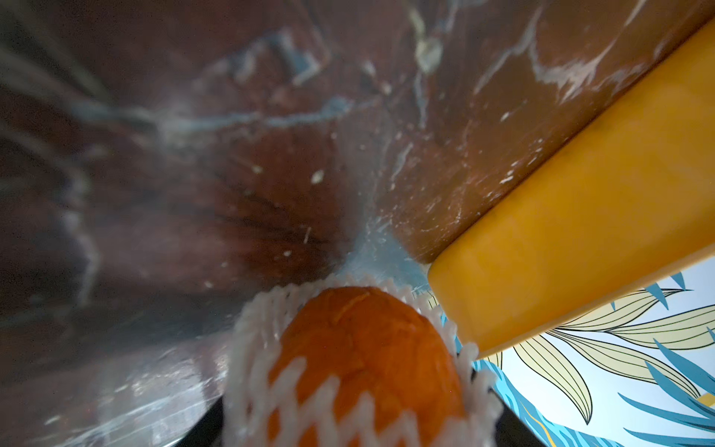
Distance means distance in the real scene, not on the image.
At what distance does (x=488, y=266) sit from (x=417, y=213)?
0.09 metres

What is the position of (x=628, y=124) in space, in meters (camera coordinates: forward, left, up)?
(0.113, -0.123, 0.042)

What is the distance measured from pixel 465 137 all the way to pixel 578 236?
0.323 feet

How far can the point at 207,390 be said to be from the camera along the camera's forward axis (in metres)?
0.14

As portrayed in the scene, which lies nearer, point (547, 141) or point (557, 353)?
point (547, 141)

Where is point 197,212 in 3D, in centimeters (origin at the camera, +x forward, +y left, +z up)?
(4.2, 2.7, 0.2)

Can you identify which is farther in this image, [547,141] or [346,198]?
[547,141]

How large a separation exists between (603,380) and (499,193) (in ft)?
1.99

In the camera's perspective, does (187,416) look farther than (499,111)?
Yes

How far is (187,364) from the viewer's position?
0.09 metres

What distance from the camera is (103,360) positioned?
0.202ft

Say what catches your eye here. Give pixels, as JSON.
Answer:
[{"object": "netted orange", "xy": [364, 348]}]

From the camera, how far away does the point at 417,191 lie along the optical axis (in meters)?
0.08

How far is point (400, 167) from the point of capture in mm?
65

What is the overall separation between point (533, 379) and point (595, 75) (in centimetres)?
65.2

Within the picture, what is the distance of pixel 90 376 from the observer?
0.212 feet

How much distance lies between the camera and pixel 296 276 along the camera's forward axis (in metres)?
0.08

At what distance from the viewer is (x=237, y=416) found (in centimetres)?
6.4
